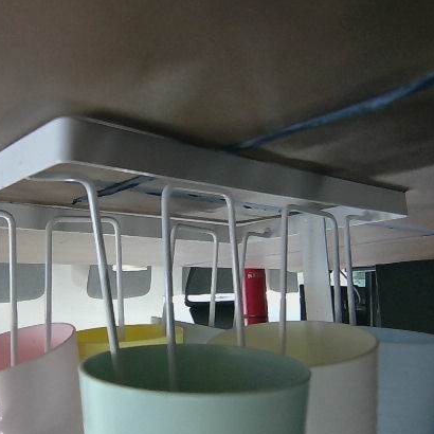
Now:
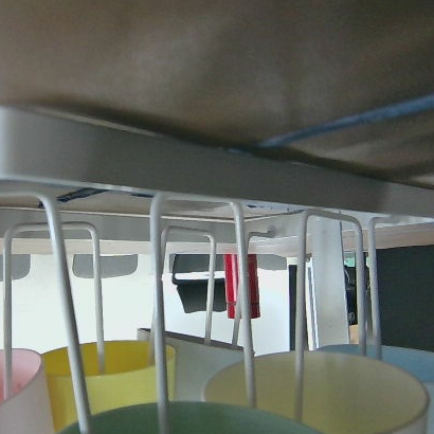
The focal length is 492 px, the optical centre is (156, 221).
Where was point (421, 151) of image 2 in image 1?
[367, 152]
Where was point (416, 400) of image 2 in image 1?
[370, 346]
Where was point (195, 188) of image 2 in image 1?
[194, 177]
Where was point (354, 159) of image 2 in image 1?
[317, 159]
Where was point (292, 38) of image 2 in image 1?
[245, 73]
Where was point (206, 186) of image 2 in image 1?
[203, 176]
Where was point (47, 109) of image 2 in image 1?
[94, 119]
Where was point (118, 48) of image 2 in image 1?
[143, 79]
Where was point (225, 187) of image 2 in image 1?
[217, 177]
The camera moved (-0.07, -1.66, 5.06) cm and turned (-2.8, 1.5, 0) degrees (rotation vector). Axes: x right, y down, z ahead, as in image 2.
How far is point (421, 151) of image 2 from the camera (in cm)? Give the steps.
In image 1: (367, 152)
Lens distortion: small
With the camera's turn undone = (367, 152) rotated by (2.8, -1.5, 0) degrees = (354, 128)
Parallax in x = 354 - 421 = -67 px
Pixels from centre = 354 - 156 = 198 px
Depth = (focal length * move right - pixels from centre * move ahead) / parallax = (492 * (-0.07) - 198 * 5.06) / (-67) = (-34.44 - 1001.88) / (-67) = -1036.32 / (-67) = 15.5 cm
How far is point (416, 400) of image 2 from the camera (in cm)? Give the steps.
In image 1: (370, 346)
Lens distortion: small
With the camera's turn undone = (370, 346) rotated by (2.8, -1.5, 0) degrees = (353, 319)
Parallax in y = 319 - 400 = -81 px
Pixels from centre = 319 - 221 = 98 px
Depth = (focal length * move down - pixels from centre * move ahead) / parallax = (492 * (-1.66) - 98 * 5.06) / (-81) = (-816.72 - 495.88) / (-81) = -1312.6 / (-81) = 16.2 cm
